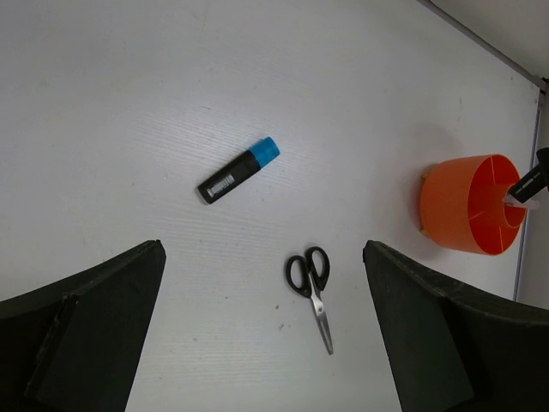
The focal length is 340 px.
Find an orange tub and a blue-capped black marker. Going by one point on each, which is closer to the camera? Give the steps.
Orange tub: pixel (466, 216), depth ≈ 45.2 cm
Blue-capped black marker: pixel (258, 156), depth ≈ 38.6 cm
Depths: 38.6 < 45.2
Closer to the camera: blue-capped black marker
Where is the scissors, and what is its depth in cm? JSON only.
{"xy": [313, 282], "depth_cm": 44.2}
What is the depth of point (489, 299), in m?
0.081
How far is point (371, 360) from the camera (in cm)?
50.5
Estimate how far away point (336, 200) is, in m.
0.462
